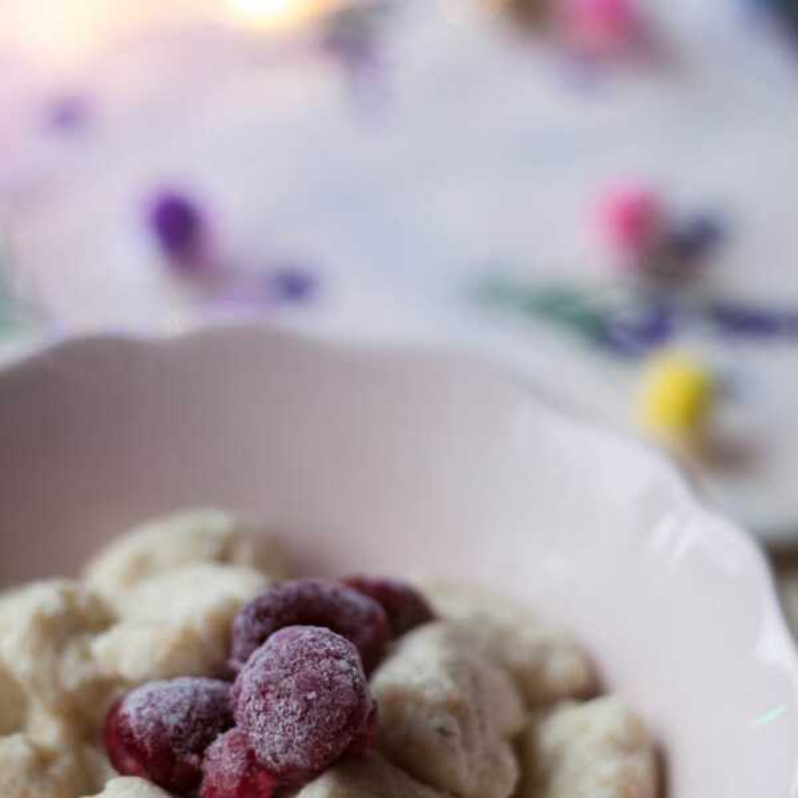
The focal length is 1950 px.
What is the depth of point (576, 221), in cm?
41.8
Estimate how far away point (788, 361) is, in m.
0.39
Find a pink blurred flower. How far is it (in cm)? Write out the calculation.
Pixel: (631, 221)
Opposite edges: (624, 186), (639, 262)
Size in pixels = sqrt((639 - 624)**2 + (262 - 186)**2) = 77 px
Actual size ~ 1.6 cm
Distance from the camera = focal length * actual size / size in pixels = 1950 * 1.6 / 77 = 40.5 cm
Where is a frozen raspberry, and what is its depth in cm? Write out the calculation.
Pixel: (303, 702)
Opposite edges: (289, 785), (315, 627)
Size in pixels = sqrt((315 - 289)**2 + (785 - 627)**2) = 160 px
Actual size ~ 2.2 cm
Distance from the camera = focal length * actual size / size in pixels = 1950 * 2.2 / 160 = 26.8 cm
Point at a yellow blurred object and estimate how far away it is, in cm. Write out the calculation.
Pixel: (676, 399)
Opposite edges: (676, 353), (676, 446)
Size in pixels = 446 - 353 = 93 px
Actual size ~ 1.8 cm
Distance from the camera = focal length * actual size / size in pixels = 1950 * 1.8 / 93 = 37.7 cm
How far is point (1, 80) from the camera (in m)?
0.45
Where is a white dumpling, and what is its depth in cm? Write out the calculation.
Pixel: (184, 548)
Opposite edges: (88, 564), (274, 537)
Size in pixels = sqrt((274 - 88)**2 + (564 - 537)**2) = 188 px
Actual size ~ 3.0 cm
Distance from the camera = focal length * actual size / size in pixels = 1950 * 3.0 / 188 = 31.1 cm
